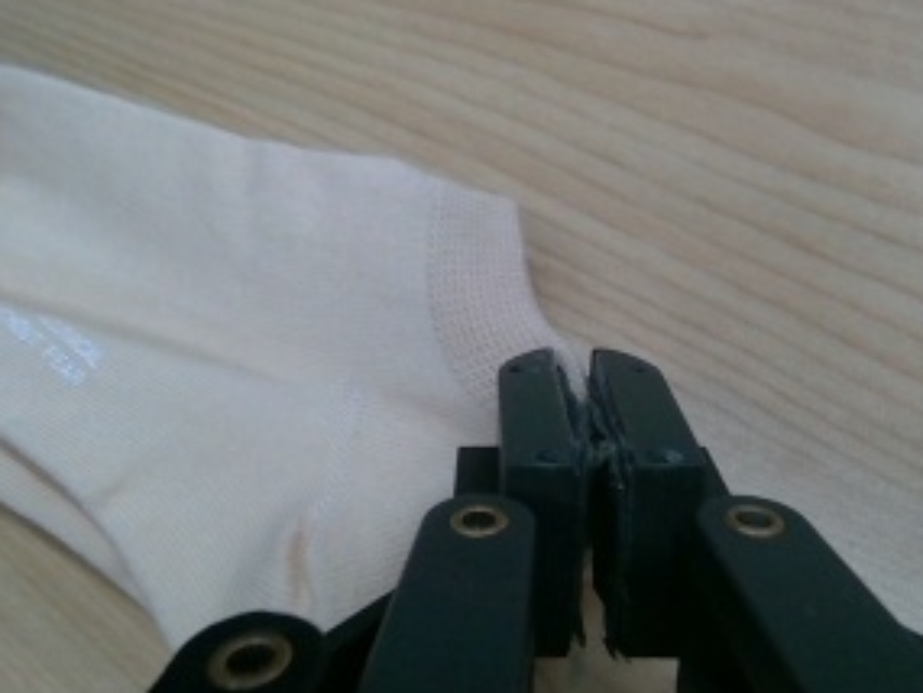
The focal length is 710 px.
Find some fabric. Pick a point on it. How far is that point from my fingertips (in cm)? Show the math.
Where the fingertips would meet: pixel (572, 412), depth ≈ 11.2 cm
Fabric: pixel (182, 322), depth ≈ 12.7 cm
Ahead = object depth - fingertip depth = 12.7 - 11.2 = 1.5 cm
Right of the fingertips ≈ -6.9 cm
Down from the fingertips ≈ -1.5 cm
Straight-line distance = √(ahead² + right² + down²) = √(1.5² + (-6.9)² + (-1.5)²) = 7.2 cm
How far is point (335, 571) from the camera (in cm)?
9.2
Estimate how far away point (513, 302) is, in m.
0.111
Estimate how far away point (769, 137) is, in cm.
14.6
